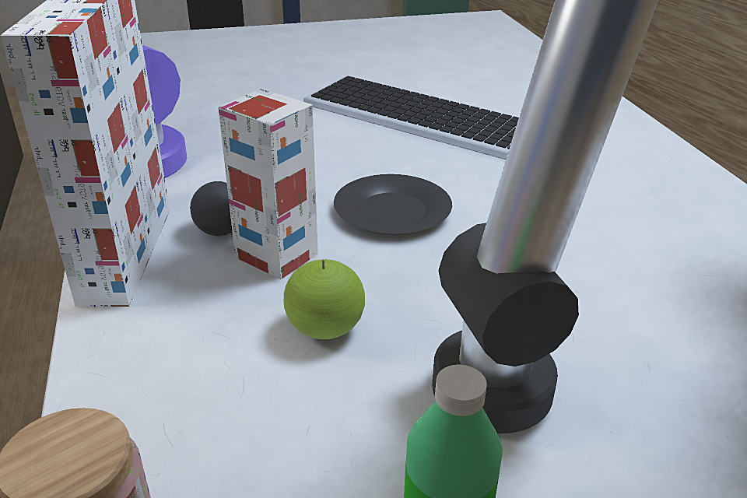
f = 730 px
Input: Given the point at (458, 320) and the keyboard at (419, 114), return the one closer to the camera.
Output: the point at (458, 320)
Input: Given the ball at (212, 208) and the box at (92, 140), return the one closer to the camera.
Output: the box
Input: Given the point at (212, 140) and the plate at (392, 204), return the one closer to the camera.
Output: the plate at (392, 204)
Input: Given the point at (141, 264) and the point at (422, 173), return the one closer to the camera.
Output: the point at (141, 264)
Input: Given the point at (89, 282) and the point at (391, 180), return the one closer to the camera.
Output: the point at (89, 282)
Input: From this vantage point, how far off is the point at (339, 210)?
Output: 92.4 cm
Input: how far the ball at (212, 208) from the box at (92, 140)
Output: 20.3 cm
